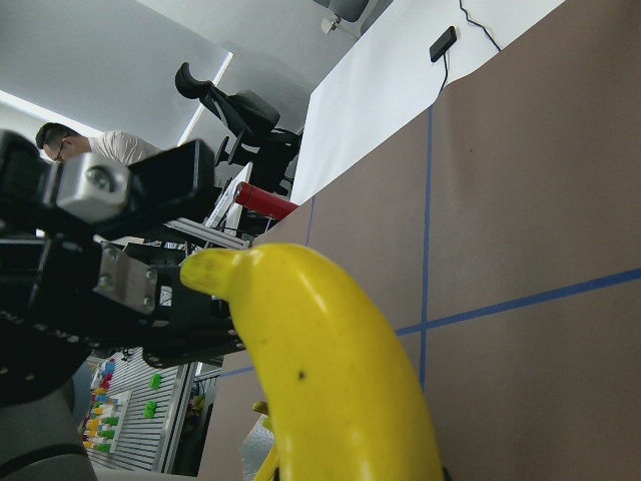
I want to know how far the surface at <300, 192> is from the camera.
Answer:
59.4 in.
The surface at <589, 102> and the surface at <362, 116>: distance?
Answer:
32.3 in.
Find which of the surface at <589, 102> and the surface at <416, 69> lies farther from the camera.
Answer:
The surface at <416, 69>.
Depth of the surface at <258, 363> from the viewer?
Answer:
5.6 in.
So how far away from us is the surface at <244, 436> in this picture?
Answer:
39.6 in.
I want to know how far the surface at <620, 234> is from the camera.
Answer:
17.4 in.
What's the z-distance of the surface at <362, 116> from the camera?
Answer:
51.2 in.
